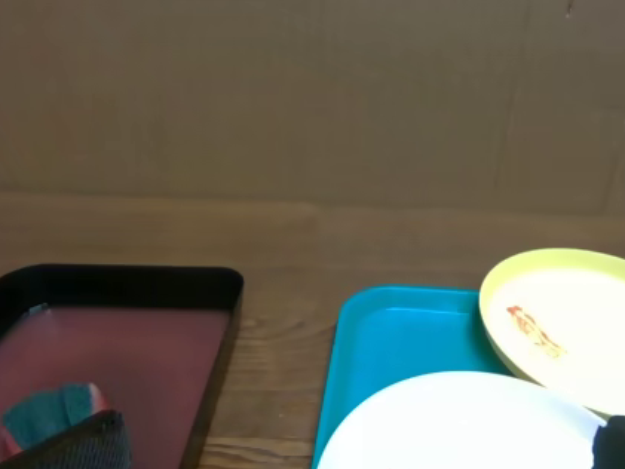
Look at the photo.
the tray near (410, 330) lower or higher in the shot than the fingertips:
higher
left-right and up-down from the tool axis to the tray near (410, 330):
3.8 centimeters right; 14.7 centimeters down
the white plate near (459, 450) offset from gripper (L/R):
5.7 centimeters right
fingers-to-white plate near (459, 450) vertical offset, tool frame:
15.1 centimeters down
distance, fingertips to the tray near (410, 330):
30.2 centimeters
